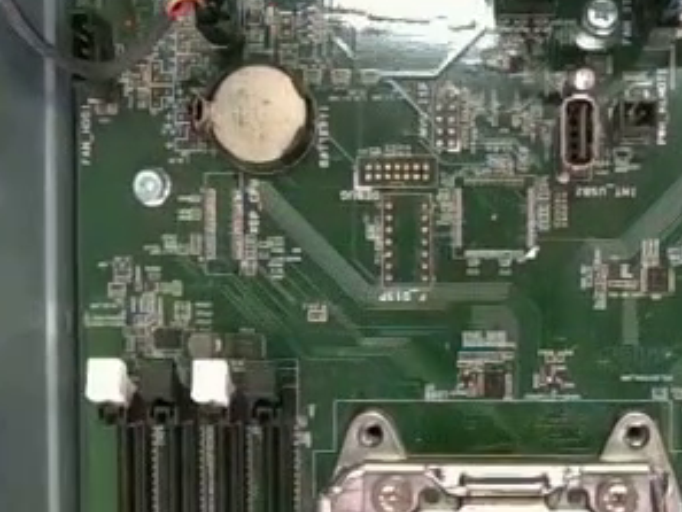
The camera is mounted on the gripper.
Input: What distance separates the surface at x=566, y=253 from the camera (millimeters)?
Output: around 188 millimeters
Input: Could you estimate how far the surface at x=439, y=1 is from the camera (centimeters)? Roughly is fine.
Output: around 20 centimeters
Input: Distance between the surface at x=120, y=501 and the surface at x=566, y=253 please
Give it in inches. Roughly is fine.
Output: around 4 inches
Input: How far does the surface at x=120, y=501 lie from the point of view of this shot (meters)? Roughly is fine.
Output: around 0.19 meters
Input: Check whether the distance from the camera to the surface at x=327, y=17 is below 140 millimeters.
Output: no
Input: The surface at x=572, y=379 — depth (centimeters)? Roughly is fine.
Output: around 19 centimeters
